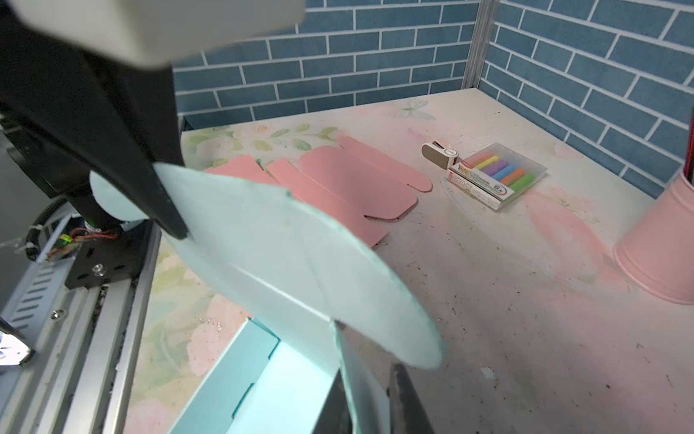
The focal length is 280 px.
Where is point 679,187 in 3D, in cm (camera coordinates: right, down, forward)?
(33.8, -2.8, 26.3)

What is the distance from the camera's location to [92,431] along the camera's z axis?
0.246 meters

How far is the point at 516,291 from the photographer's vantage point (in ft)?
1.021

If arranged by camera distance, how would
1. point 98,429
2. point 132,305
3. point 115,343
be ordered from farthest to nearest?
point 132,305
point 115,343
point 98,429

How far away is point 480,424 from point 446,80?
777 millimetres

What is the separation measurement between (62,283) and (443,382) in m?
0.427

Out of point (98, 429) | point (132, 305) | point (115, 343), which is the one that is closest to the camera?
point (98, 429)

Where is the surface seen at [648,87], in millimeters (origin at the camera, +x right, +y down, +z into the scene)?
(485, -196, 421)

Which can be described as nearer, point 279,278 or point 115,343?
point 279,278

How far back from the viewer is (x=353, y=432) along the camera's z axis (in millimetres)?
71

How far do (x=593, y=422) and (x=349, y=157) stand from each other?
1.434 ft

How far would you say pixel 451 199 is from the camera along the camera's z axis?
1.393 ft

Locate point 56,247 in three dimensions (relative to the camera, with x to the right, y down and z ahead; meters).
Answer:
(-0.358, 0.035, 0.378)

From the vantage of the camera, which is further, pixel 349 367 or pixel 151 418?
pixel 151 418

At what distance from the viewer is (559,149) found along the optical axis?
521 millimetres

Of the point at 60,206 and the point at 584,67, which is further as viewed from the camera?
the point at 584,67

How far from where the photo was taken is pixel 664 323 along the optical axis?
27.8 centimetres

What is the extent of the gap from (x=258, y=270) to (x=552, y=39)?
0.734 meters

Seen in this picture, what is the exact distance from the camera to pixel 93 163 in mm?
91

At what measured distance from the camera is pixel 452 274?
13.01 inches

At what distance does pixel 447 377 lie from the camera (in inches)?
10.01

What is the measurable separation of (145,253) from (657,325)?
59.5 centimetres

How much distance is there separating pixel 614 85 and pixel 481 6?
36.7 cm
